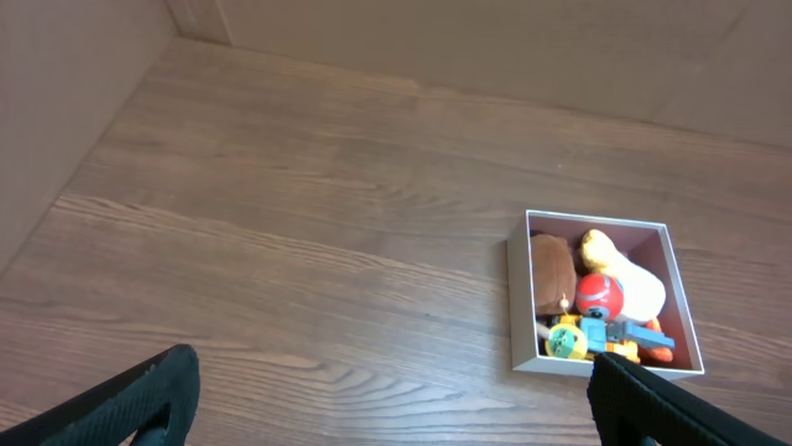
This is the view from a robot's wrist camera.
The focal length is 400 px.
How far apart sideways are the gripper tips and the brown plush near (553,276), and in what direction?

Right: 0.193 m

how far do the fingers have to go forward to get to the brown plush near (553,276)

0.350 m

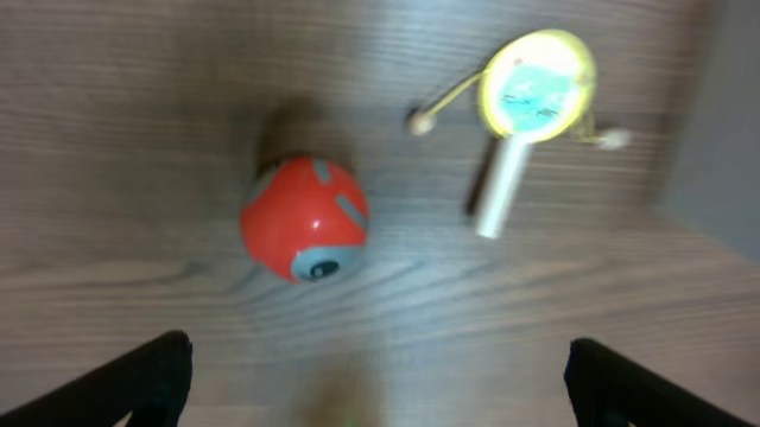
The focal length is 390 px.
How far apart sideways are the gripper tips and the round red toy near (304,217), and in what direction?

Left: 0.030 m

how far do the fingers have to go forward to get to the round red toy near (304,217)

0.066 m

